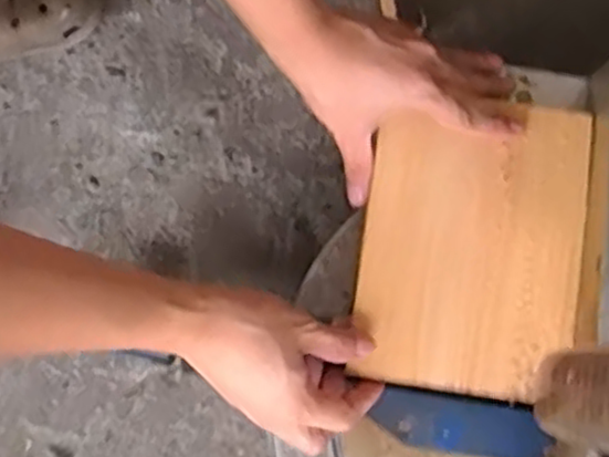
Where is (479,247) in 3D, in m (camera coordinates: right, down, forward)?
(0.118, 0.012, 0.545)

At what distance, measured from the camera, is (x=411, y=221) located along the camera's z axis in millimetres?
546

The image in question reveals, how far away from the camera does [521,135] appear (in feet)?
1.79

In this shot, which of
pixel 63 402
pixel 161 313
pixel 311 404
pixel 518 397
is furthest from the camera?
pixel 63 402

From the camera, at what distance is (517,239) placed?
54.5cm

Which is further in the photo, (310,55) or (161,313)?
(310,55)

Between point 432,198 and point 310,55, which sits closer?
point 310,55

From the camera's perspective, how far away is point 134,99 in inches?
25.97

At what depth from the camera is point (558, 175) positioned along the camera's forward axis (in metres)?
0.55

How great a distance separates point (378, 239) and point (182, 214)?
0.589 ft

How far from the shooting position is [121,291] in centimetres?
40.8

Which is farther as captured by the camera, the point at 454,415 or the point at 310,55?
the point at 454,415

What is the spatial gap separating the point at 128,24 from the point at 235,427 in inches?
13.44

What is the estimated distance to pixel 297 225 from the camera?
2.129ft

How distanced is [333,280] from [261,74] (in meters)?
0.19

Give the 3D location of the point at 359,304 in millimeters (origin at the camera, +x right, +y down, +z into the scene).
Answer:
(37, 50, 538)

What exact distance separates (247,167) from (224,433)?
209mm

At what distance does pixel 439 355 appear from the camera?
1.729 feet

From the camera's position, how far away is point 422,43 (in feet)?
1.67

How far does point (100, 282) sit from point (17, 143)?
29.9 cm

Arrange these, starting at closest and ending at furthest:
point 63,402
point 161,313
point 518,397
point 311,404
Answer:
point 161,313, point 311,404, point 518,397, point 63,402

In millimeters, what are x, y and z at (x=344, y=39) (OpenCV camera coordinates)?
(25, -117, 496)

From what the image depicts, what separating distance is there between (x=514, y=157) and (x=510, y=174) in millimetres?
12
